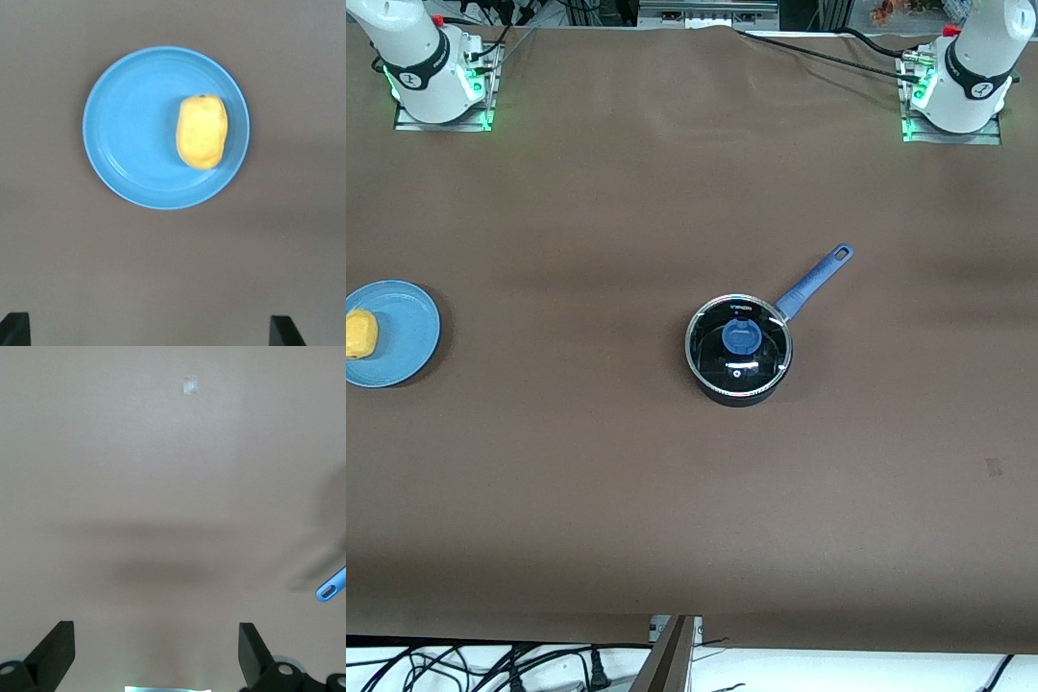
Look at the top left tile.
In the gripper's frame, the potato at [201, 131] sits relative to its pointing line, up or down, at 7.5 cm up.
In this image, the potato at [201, 131] sits on the gripper's right.
The gripper's remaining advance to be level with the potato at [201, 131] is 30.8 cm.
